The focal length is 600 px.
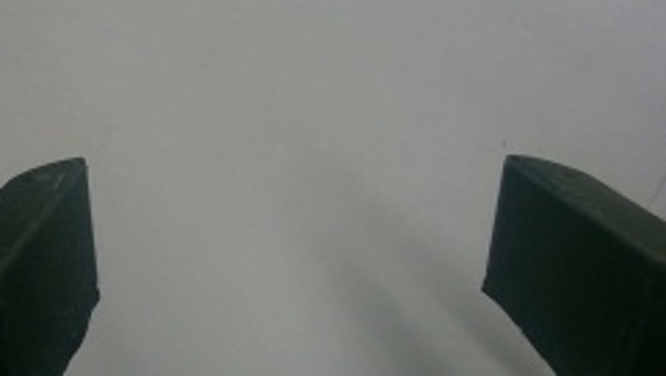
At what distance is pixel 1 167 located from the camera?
0.206 metres

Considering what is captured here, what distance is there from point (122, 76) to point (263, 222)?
8.8cm

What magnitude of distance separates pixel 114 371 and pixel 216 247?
0.046 metres

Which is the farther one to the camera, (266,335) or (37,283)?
(266,335)

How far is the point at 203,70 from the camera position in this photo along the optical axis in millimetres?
212

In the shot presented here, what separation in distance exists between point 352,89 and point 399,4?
0.038 meters

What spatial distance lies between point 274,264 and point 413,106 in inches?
2.56

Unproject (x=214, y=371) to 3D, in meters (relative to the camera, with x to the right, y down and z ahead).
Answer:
(-0.032, 0.050, 0.158)

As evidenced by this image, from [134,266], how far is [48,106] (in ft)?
0.273

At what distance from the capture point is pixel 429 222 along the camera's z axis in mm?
170

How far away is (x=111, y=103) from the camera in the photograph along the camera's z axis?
8.35 inches

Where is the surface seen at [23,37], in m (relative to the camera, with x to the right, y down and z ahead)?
(-0.130, -0.064, 0.239)

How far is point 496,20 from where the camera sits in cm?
20.2

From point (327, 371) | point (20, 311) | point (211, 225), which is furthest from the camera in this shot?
point (211, 225)

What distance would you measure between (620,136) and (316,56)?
94 mm

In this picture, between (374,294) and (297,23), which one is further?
(297,23)

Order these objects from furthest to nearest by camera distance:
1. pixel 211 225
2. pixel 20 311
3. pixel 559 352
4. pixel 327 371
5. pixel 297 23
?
pixel 297 23
pixel 211 225
pixel 327 371
pixel 559 352
pixel 20 311

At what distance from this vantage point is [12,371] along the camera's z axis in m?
0.068

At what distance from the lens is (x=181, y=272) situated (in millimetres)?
174

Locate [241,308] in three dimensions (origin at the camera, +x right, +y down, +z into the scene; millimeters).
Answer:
(-26, 34, 166)

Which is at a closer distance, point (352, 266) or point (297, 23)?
point (352, 266)

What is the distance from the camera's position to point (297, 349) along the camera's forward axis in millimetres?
158

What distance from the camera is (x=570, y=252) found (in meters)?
0.090
